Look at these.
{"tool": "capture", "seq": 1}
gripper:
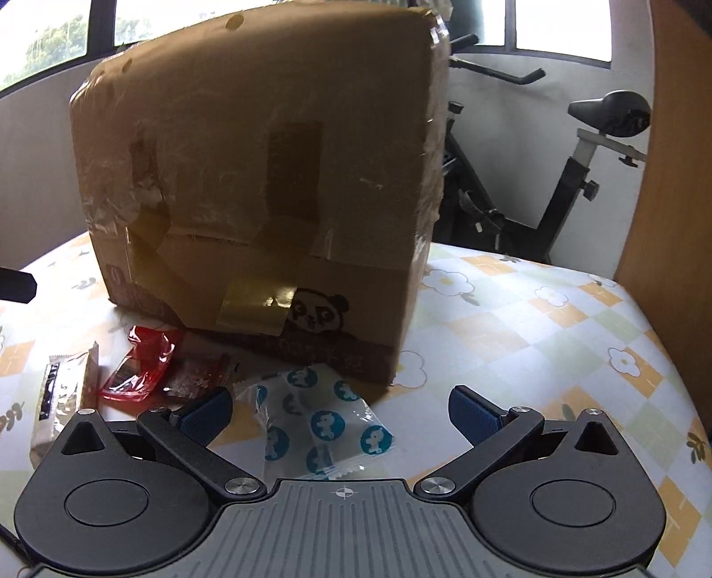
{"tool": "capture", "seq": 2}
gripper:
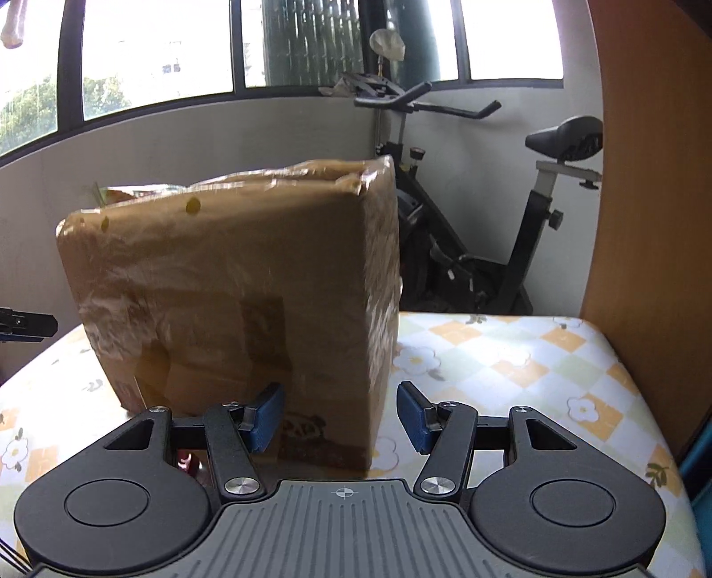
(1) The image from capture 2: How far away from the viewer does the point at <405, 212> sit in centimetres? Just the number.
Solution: 119.6
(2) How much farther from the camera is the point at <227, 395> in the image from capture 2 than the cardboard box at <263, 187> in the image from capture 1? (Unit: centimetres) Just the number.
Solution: 7.6
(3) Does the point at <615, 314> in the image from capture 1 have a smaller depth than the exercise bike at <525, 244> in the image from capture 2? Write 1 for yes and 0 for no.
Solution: 1
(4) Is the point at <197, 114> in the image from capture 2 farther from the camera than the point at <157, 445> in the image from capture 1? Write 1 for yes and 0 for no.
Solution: 1
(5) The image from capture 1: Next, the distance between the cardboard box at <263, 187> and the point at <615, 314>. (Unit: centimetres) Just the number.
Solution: 42.3
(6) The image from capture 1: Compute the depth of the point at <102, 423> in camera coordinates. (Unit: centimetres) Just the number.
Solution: 6.9
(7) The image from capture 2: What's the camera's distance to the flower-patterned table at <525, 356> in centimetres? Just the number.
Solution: 39.1
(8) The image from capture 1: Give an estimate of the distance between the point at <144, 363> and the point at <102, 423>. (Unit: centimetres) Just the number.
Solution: 18.2
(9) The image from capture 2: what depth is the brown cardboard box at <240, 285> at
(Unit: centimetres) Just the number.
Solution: 19.4
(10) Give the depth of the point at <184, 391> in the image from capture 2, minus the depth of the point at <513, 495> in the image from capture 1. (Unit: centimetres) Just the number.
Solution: 20.7
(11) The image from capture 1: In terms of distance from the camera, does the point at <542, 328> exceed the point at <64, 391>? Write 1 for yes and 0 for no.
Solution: 1
